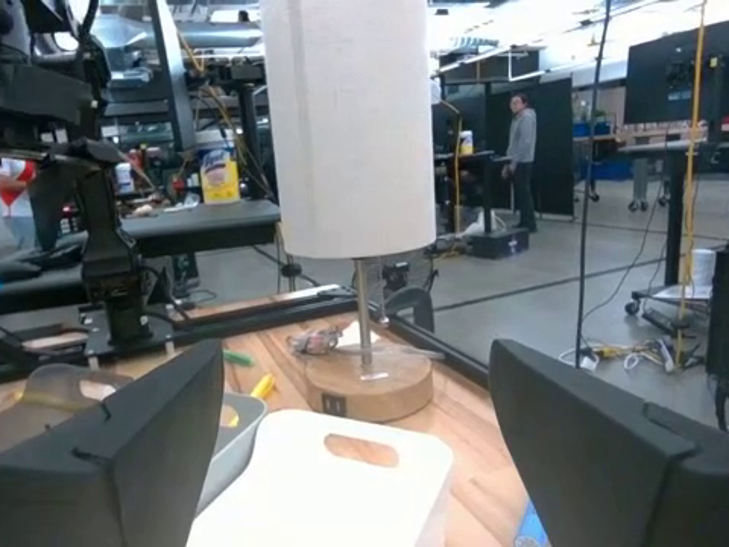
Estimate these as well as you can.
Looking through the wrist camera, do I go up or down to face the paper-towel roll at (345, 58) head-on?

Shift up, then it points at the paper-towel roll at (345, 58).

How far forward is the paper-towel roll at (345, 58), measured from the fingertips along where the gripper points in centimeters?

33.0 cm ahead.

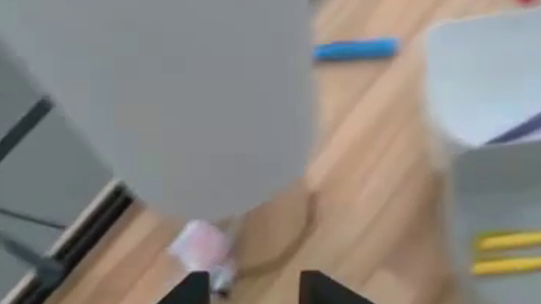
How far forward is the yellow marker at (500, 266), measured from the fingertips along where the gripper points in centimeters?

30.0 cm ahead.

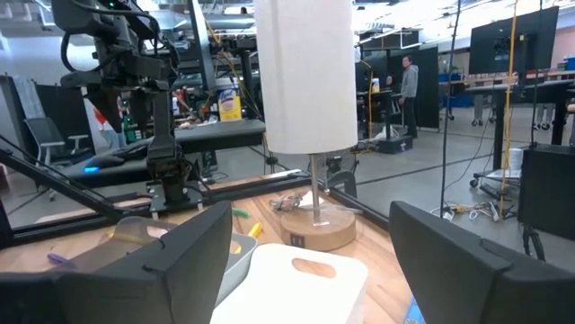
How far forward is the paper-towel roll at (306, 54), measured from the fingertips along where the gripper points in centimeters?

32.8 cm ahead.

